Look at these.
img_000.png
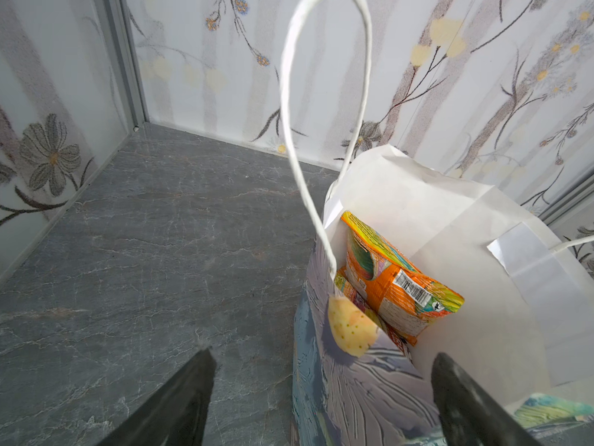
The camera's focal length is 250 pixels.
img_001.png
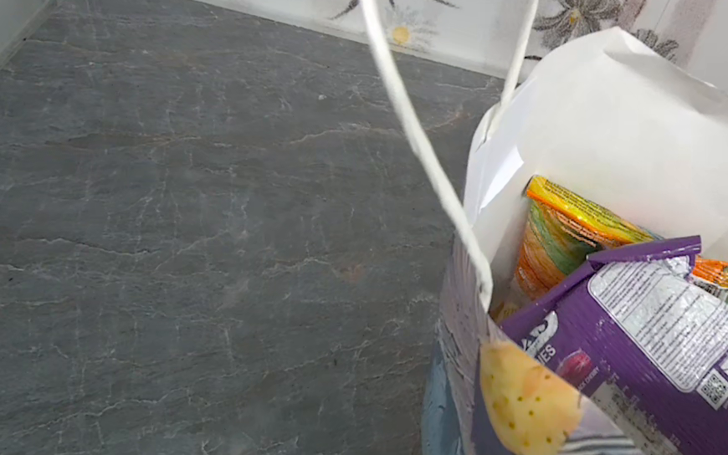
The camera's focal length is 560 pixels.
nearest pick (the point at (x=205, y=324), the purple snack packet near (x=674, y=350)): the purple snack packet near (x=674, y=350)
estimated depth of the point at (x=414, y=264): 45 cm
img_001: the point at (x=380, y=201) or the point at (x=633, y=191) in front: the point at (x=633, y=191)
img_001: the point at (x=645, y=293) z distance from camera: 23 cm
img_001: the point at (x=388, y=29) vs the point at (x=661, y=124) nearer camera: the point at (x=661, y=124)
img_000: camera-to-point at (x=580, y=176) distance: 64 cm
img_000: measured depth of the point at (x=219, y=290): 37 cm
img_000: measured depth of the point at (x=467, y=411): 7 cm
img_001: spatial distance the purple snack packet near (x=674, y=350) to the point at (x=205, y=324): 29 cm
